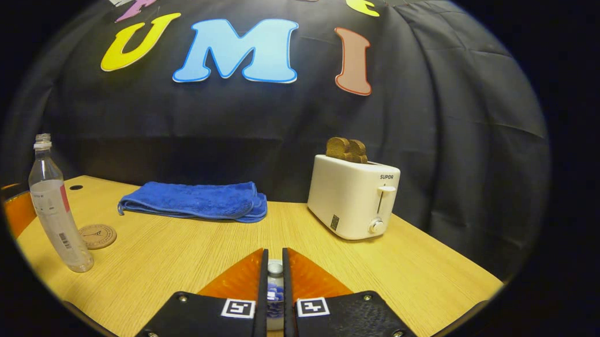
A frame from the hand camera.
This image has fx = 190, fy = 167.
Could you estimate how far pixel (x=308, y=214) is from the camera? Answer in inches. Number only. 18.2
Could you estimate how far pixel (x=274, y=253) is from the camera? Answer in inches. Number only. 10.8
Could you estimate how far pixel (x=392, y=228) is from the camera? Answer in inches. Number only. 15.8
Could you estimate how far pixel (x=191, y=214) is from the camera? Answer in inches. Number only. 13.0
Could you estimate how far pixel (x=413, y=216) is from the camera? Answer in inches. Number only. 22.2
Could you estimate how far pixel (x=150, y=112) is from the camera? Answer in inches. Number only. 14.6
